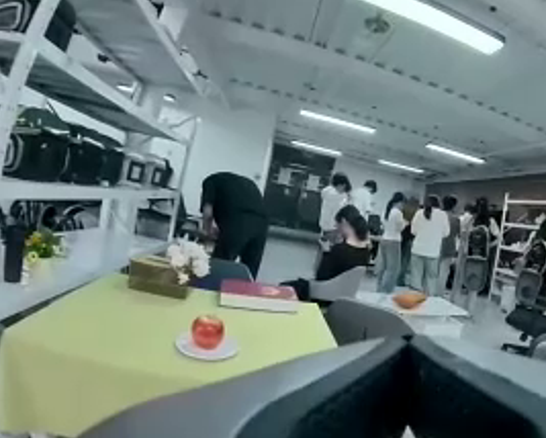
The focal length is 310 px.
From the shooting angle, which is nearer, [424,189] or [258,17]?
[258,17]

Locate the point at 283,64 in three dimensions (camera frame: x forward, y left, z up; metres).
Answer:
(3.920, -0.039, 2.032)

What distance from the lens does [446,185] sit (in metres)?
5.58

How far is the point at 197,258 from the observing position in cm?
109.0

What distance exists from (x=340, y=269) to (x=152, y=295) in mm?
1305

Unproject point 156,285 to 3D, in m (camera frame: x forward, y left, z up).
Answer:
(1.096, 0.396, -0.221)

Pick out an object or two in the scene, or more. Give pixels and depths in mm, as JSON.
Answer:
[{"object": "small white plate", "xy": [217, 355], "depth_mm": 771}]

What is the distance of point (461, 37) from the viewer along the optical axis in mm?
1614

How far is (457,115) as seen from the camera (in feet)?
12.15

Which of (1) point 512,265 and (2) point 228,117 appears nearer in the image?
(1) point 512,265

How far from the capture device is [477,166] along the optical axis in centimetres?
475.2

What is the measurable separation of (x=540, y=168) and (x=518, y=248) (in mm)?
1401

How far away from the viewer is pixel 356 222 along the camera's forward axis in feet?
6.86

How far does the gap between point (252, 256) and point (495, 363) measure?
228.0cm

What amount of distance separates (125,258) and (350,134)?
14.419 ft

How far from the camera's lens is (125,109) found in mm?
1508

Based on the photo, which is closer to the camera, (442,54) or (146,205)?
(442,54)

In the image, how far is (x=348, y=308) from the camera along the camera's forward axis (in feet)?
3.93
